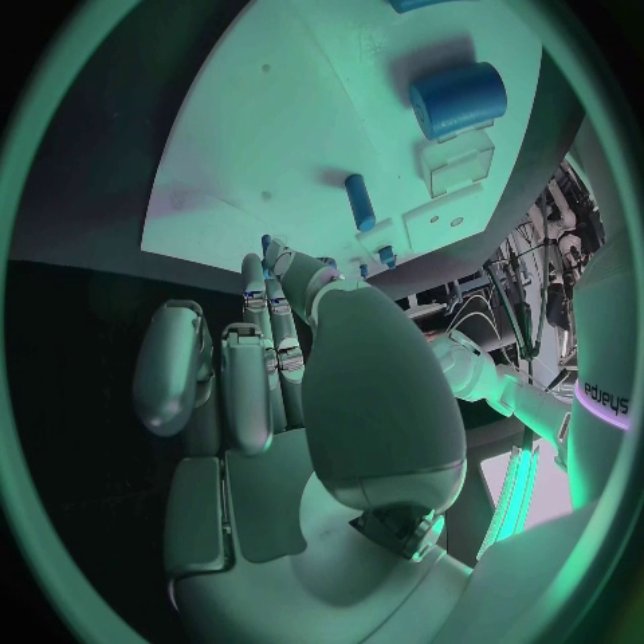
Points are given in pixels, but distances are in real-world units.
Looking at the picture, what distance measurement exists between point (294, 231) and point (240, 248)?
7.0 centimetres

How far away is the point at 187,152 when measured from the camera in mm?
83

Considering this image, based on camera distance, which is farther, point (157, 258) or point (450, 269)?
point (450, 269)

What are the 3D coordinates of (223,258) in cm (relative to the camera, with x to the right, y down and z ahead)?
(-12.4, -6.6, 21.5)

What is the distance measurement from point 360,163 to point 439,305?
1795 millimetres

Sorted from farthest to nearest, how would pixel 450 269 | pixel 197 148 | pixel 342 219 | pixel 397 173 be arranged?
1. pixel 450 269
2. pixel 342 219
3. pixel 397 173
4. pixel 197 148

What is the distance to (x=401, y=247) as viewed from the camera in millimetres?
276

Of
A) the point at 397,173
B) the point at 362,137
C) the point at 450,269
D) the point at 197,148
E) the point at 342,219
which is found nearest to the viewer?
the point at 197,148

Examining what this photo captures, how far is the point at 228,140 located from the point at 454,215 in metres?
0.278

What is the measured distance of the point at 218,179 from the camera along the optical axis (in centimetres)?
11.3

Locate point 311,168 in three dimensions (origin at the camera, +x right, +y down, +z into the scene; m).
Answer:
(-0.005, -0.100, 0.129)

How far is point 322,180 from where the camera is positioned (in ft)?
0.469

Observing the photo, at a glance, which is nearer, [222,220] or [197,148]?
[197,148]

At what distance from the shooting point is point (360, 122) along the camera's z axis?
96 mm

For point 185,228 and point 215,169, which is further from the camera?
point 185,228

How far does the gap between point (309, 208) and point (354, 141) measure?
7.5 cm

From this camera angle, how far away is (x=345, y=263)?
31.1 centimetres

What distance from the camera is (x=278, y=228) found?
0.192 m

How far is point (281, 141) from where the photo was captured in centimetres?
10.2

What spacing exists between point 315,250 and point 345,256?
59mm

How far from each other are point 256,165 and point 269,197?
3.3cm

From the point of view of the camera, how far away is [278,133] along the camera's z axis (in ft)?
0.314

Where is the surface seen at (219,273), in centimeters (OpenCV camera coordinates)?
(-15.0, -5.9, 24.9)
